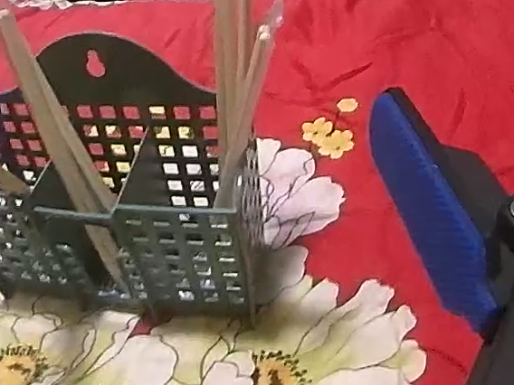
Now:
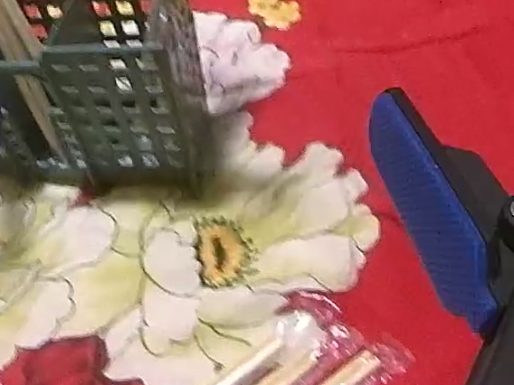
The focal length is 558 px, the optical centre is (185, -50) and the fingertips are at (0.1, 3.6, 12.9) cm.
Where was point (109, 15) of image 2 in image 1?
[174, 157]
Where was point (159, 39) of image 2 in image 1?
[232, 202]
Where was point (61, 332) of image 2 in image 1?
out of view
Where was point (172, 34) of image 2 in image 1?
[242, 196]
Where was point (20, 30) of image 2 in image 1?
[88, 176]
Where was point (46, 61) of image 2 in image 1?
[118, 215]
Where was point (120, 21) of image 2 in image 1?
[185, 162]
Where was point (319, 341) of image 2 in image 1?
out of view
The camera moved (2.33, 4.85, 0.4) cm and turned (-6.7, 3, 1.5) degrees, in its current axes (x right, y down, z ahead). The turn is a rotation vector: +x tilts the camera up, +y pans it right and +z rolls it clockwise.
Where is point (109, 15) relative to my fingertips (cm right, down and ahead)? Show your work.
Match in image 1: (174, 157)
Lens distortion: too large to triangulate
Estimated depth ~ 32.2 cm
Right of the camera = (x - centre x) * depth / focal length = (109 - 185) * 32.2 / 558 = -4.4 cm
Down from the camera = (y - centre y) * depth / focal length = (15 - (-50)) * 32.2 / 558 = 3.8 cm
From the fingertips = (right, down, depth) - fingertips = (-4.4, 3.8, 32.2) - (0.1, 3.6, 12.9) = (-4.5, 0.2, 19.3) cm
Between the fingers? no
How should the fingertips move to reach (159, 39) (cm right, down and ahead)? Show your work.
Match in image 1: (232, 202)
Lens distortion: too large to triangulate
Estimated depth ~ 24.3 cm
Right of the camera = (x - centre x) * depth / focal length = (159 - 185) * 24.3 / 558 = -1.1 cm
Down from the camera = (y - centre y) * depth / focal length = (39 - (-50)) * 24.3 / 558 = 3.9 cm
From the fingertips = (right, down, depth) - fingertips = (-1.1, 3.9, 24.3) - (0.1, 3.6, 12.9) = (-1.2, 0.3, 11.4) cm
Between the fingers? no
